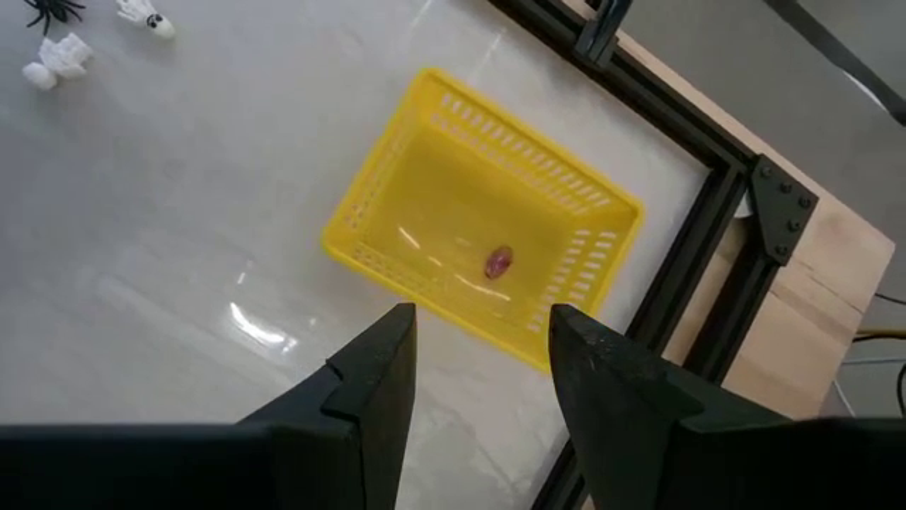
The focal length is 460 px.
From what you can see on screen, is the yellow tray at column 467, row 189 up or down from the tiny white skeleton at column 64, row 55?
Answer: down
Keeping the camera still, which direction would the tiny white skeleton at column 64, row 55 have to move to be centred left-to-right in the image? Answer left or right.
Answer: right
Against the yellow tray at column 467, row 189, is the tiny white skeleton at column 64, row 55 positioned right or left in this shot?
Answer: left
